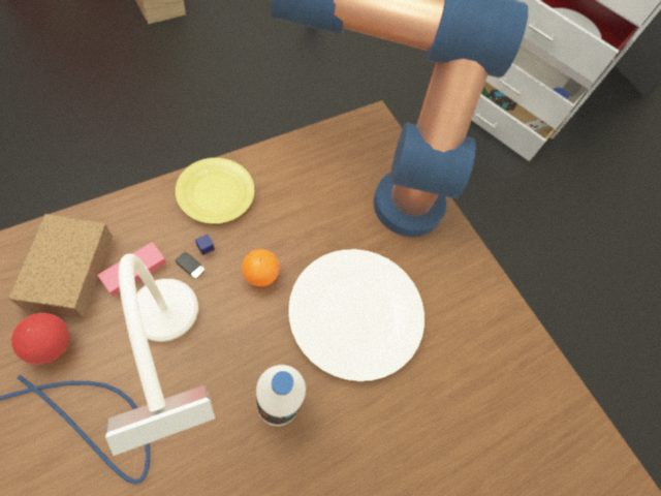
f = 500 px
Is point [364, 333] more distant from the camera than 60 centimetres?
=> yes
Tell me the distance from the camera to the block near [205, 244].
=> 89.2 centimetres
does the bottle near [280, 395] exceed 160 centimetres in distance from the camera
=> no
I want the depth gap: how far behind the box near [62, 266] is point [516, 212]?
=> 132.7 centimetres
Of the two, point [96, 25] and point [302, 189], which is closest to the camera?
=> point [302, 189]
What's the z-distance of the plate near [356, 315] from the camera?
=> 89.1 centimetres
what depth is point [119, 165] at
=> 199.3 centimetres
